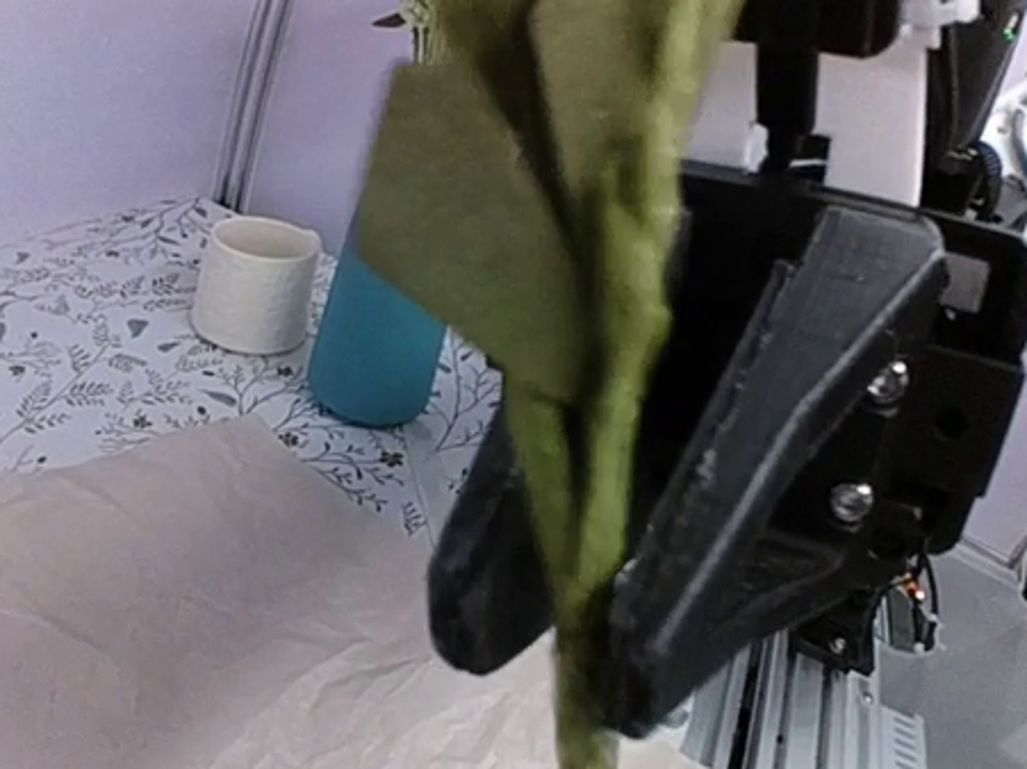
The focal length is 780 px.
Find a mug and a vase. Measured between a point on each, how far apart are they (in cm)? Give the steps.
Mug: pixel (260, 265), depth ≈ 54.7 cm
Vase: pixel (376, 349), depth ≈ 53.0 cm
Offset in the image plane ≈ 12.1 cm
Depth offset = 54.7 - 53.0 = 1.7 cm
Total distance = √(offset in the image plane² + depth offset²) = √(12.1² + 1.7²) = 12.2 cm
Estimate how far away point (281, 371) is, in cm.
58.3
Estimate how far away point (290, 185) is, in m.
0.847
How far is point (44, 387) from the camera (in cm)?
45.2
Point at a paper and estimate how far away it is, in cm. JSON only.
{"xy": [165, 697], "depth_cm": 31.0}
